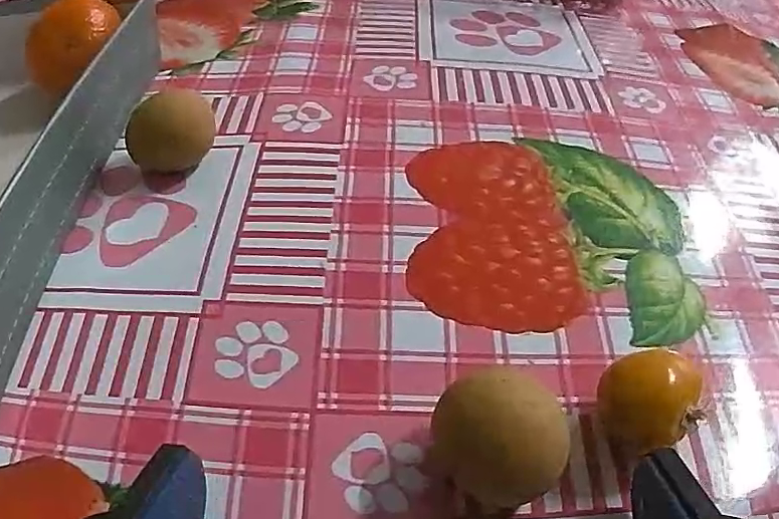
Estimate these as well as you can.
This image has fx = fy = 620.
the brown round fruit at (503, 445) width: 2.7 centimetres
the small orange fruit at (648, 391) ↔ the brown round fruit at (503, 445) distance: 3.4 centimetres
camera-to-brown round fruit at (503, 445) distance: 10.8 centimetres
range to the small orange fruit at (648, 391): 11.9 centimetres
